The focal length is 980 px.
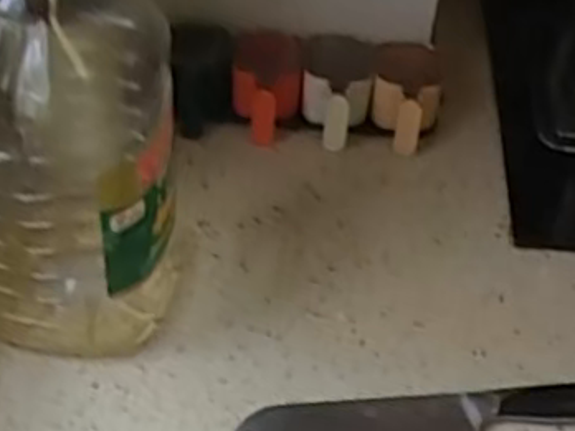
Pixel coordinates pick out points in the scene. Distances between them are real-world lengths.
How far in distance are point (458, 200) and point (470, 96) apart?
0.429ft

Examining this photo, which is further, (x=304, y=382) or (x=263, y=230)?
(x=263, y=230)

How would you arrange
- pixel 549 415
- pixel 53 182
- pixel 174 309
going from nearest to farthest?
1. pixel 53 182
2. pixel 549 415
3. pixel 174 309

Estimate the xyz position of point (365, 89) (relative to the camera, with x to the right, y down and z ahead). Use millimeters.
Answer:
(73, -117, 915)

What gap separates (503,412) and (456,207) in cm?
23.0

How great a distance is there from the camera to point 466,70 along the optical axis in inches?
37.84

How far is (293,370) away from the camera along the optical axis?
29.58 inches

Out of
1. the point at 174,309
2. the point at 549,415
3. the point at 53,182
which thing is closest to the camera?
the point at 53,182

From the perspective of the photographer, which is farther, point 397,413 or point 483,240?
point 483,240

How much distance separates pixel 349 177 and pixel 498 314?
196mm

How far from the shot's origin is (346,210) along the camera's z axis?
34.64 inches

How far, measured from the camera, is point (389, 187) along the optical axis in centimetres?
90.0

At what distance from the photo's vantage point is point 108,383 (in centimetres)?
73.6

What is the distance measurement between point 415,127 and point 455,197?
0.243 feet

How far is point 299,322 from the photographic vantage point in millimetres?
788

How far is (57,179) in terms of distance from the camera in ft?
2.060

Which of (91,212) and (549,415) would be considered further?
(549,415)

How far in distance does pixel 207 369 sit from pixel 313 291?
0.116 meters

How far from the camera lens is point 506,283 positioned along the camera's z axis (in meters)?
0.821

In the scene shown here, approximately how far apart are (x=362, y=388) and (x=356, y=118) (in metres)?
0.292

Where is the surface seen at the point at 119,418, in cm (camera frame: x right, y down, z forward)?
(-12.1, 14.7, 71.6)

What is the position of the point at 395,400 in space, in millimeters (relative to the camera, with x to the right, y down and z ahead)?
(82, 139, 737)

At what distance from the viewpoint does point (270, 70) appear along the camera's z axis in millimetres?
898
